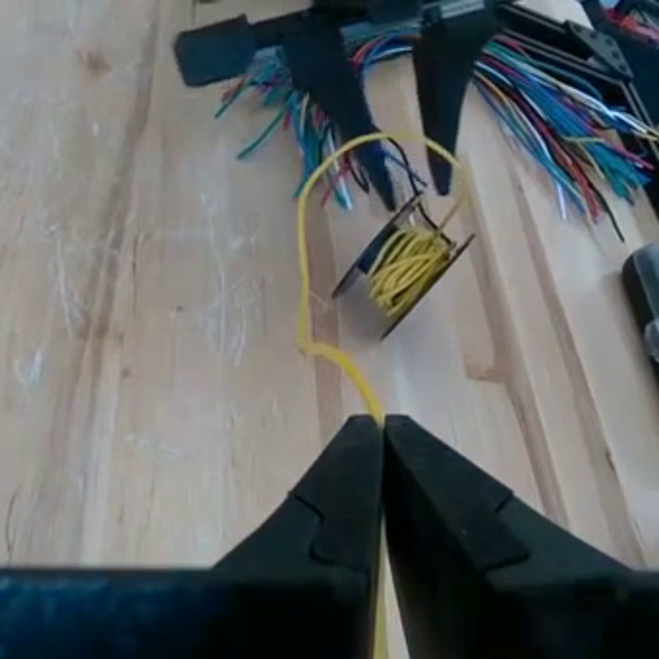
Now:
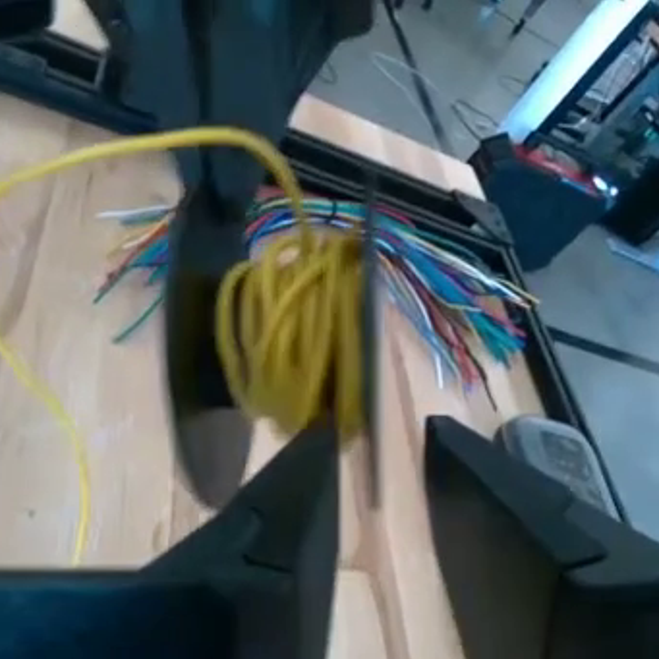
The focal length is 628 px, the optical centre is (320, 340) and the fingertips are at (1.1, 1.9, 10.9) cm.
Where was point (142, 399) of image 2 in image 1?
[271, 212]
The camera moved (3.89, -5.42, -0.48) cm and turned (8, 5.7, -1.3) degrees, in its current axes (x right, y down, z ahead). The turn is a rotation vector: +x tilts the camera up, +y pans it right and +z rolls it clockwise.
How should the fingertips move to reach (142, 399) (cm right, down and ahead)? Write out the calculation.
Match in image 1: (271, 212)
Lens distortion: small
Corrected for the turn = (271, 212) rotated by (-8, -5.7, 1.3) degrees = (211, 299)
Disparity in y = 299 - 399 = -100 px
Pixels from centre = 299 - 340 = -41 px
Depth = (focal length * move down - pixels from centre * move ahead) / disparity = (628 * (-5.42) - (-41) * (-0.48)) / (-100) = (-3403.76 - 19.68) / (-100) = -3423.44 / (-100) = 34.2 cm
Right of the camera = (x - centre x) * depth / focal length = (142 - 320) * 34.2 / 628 = -9.7 cm
Down from the camera = (y - centre y) * depth / focal length = (399 - 340) * 34.2 / 628 = 3.2 cm
From the fingertips = (right, down, depth) - fingertips = (-9.7, 3.2, 34.2) - (1.1, 1.9, 10.9) = (-10.8, 1.3, 23.3) cm
Between the fingers? no
